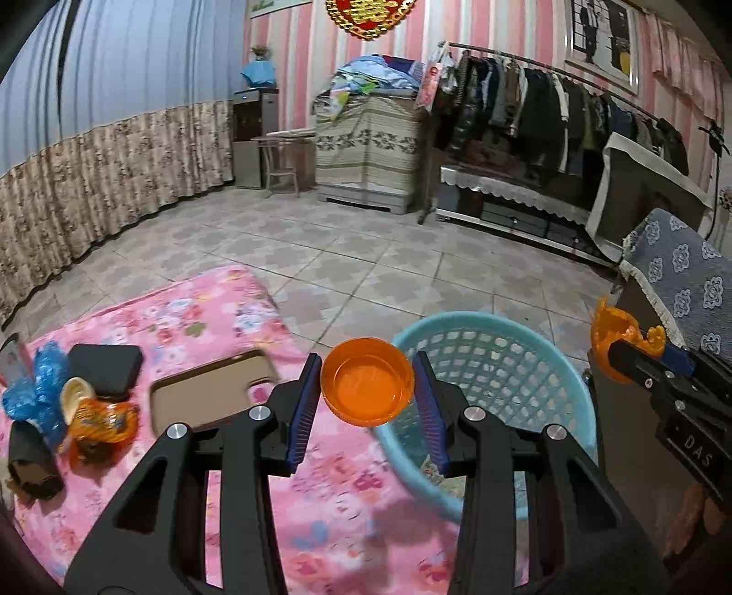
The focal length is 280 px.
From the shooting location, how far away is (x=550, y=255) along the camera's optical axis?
67.97 inches

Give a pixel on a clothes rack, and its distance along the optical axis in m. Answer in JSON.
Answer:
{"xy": [572, 104], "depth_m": 1.105}

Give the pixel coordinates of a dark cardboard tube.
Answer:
[31,466]

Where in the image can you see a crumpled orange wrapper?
(100,428)

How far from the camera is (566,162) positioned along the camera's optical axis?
4.254ft

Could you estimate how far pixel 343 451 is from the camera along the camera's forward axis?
21.7cm

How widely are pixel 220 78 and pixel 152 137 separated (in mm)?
932

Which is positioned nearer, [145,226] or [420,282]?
[420,282]

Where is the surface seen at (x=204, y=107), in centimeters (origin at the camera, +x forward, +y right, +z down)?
(194.7, -154.2, -175.5)

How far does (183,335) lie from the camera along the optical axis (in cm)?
30.2

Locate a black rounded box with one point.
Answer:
(104,368)

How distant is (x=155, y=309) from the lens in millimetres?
336

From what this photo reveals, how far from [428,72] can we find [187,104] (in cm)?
210.0

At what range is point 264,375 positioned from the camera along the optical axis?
10.75 inches

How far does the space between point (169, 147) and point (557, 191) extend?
3189 millimetres

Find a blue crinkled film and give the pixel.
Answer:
[33, 393]

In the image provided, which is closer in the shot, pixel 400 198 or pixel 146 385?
pixel 146 385

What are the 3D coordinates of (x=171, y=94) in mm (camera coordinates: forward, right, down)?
(1581, -1714, -1728)

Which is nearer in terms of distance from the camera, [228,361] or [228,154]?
[228,361]

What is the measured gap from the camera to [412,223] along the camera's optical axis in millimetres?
1939

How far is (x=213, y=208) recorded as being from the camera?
6.849ft

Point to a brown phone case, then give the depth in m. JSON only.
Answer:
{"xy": [206, 393], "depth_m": 0.244}

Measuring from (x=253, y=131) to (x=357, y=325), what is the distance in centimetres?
231.1
